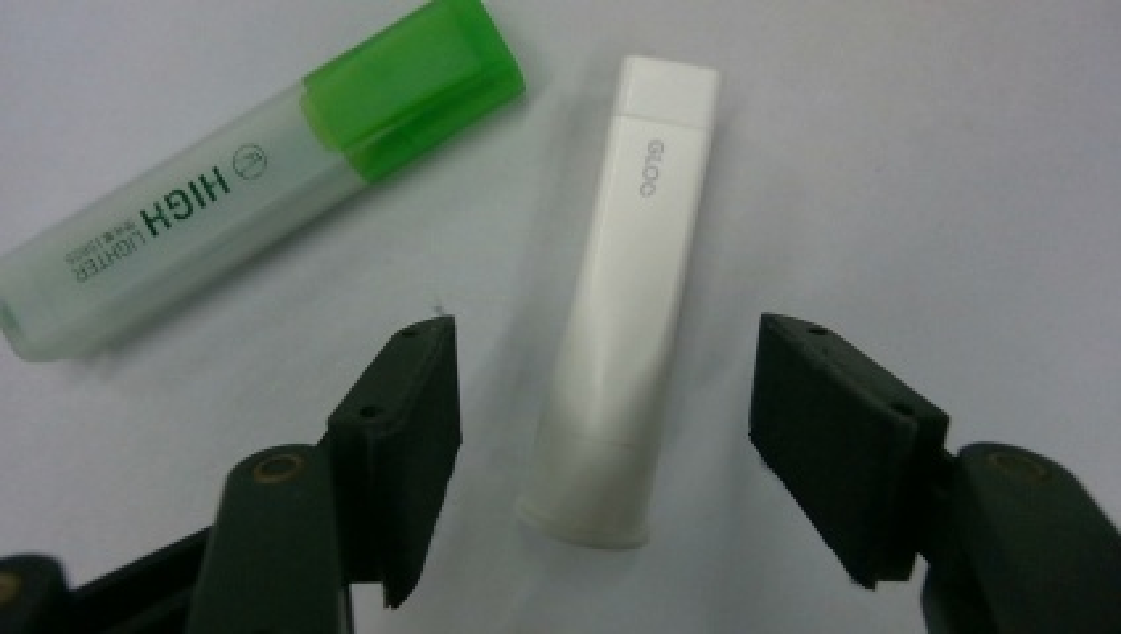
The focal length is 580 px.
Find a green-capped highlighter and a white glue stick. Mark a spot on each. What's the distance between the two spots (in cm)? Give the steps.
Green-capped highlighter: at (249, 186), depth ≈ 11.5 cm
White glue stick: at (622, 305), depth ≈ 10.5 cm
Offset in the image plane ≈ 7.8 cm
Depth offset = 11.5 - 10.5 = 1.0 cm
Total distance = sqrt(offset in the image plane^2 + depth offset^2) = sqrt(7.8^2 + 1.0^2) = 7.9 cm
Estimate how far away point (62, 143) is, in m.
0.131
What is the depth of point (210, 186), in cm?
11.5
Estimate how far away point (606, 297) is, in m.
0.106
